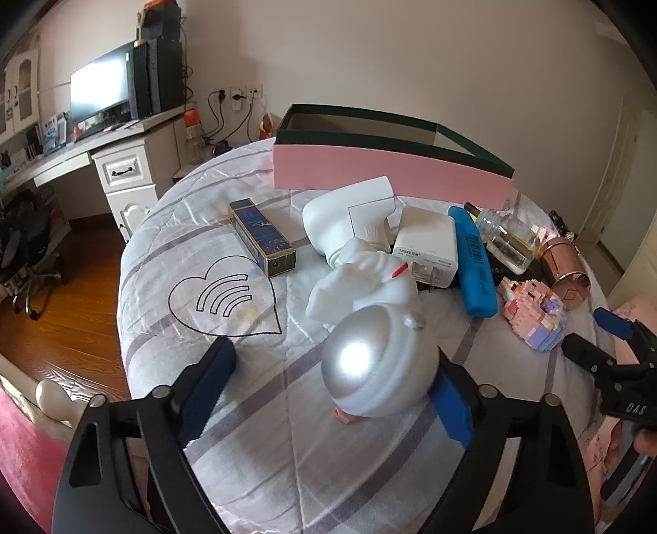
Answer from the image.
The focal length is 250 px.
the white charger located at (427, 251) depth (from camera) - 13.1cm
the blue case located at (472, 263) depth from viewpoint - 13.9cm
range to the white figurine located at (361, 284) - 10.5cm
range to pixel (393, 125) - 39.3cm
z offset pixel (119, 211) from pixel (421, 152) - 60.9cm
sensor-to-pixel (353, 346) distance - 8.3cm
